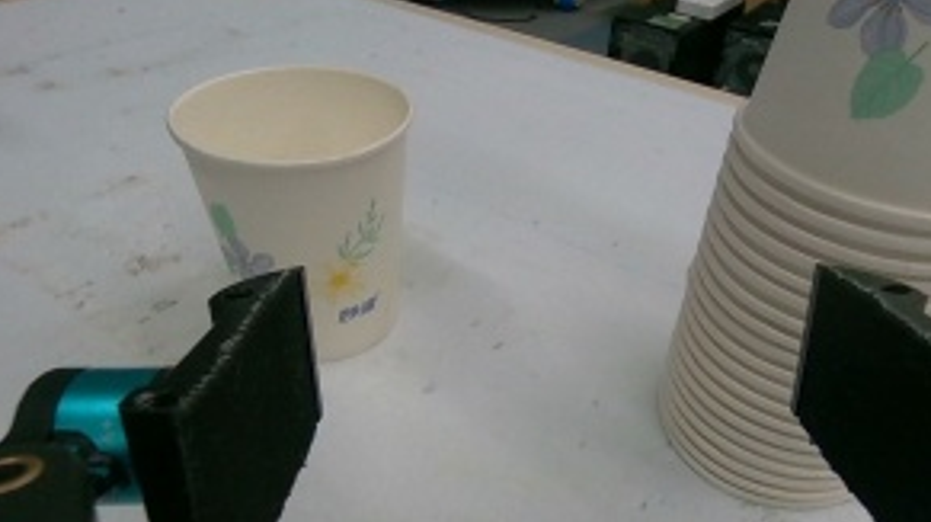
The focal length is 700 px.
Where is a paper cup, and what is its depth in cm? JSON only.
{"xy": [292, 132], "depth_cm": 23.9}
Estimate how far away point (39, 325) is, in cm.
24.9
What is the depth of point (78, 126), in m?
0.371
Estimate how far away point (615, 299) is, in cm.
27.7
